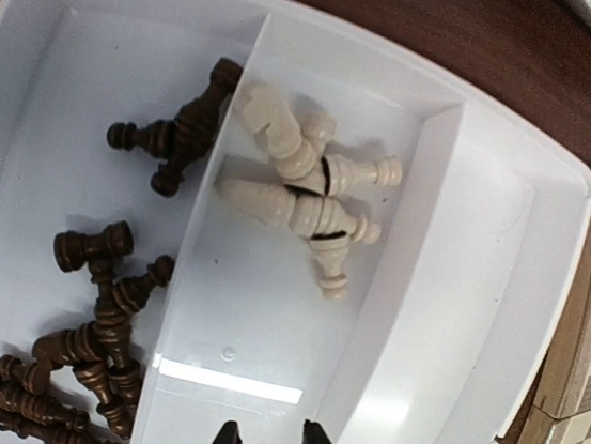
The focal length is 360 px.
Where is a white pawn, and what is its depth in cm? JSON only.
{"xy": [310, 216], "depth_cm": 13.4}
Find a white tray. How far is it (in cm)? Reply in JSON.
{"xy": [415, 369], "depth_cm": 16.3}
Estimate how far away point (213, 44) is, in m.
0.14
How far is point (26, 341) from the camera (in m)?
0.14
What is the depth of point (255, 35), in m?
0.12
